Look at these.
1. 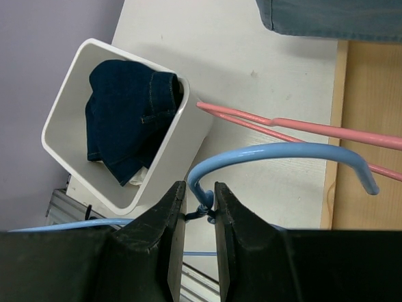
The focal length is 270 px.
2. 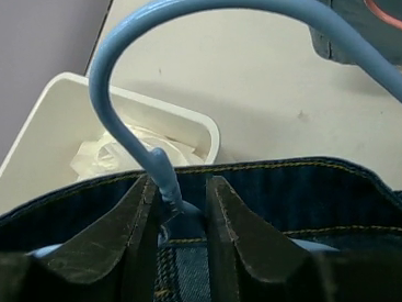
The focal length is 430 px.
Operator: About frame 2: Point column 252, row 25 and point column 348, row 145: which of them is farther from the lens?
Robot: point column 252, row 25
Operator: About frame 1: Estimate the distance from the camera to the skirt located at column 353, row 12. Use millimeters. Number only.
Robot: 362
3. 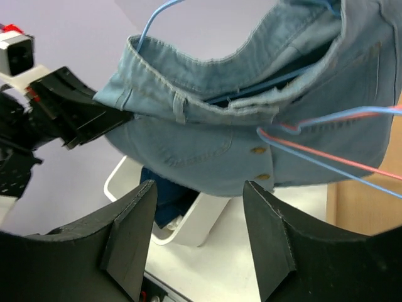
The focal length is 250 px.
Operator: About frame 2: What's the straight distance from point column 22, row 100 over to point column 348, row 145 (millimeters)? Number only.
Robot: 615
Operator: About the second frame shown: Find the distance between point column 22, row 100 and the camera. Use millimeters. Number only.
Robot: 841
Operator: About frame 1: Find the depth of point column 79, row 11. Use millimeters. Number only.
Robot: 764
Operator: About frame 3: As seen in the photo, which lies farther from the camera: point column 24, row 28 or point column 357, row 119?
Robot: point column 24, row 28
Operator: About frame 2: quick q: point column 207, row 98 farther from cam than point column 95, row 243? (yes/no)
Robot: yes
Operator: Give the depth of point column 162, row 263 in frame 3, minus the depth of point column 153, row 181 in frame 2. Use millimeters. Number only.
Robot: 587
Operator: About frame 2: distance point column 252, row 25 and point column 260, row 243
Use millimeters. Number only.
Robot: 707
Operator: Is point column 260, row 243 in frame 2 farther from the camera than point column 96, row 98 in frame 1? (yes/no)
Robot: no
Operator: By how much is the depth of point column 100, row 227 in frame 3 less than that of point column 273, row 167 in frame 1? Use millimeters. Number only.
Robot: 459
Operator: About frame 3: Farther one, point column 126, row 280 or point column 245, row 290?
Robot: point column 245, row 290
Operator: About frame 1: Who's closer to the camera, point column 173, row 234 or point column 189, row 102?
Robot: point column 173, row 234
